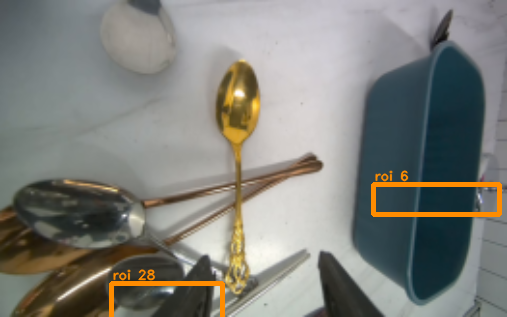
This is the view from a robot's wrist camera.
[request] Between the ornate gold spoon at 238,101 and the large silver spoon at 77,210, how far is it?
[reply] About 104 millimeters.
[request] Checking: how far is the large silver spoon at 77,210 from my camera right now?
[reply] I'd say 89 millimeters.
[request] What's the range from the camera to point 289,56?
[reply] It's roughly 163 millimeters from the lens.
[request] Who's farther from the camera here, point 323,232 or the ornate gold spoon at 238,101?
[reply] It's point 323,232.
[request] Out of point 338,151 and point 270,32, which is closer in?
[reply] The nearer one is point 270,32.
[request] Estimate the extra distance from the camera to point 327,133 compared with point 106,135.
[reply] Estimated 87 millimeters.
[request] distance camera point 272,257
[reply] About 170 millimeters.
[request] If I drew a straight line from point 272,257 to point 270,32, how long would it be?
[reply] ~190 millimeters
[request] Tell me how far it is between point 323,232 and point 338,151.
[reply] That's roughly 86 millimeters.
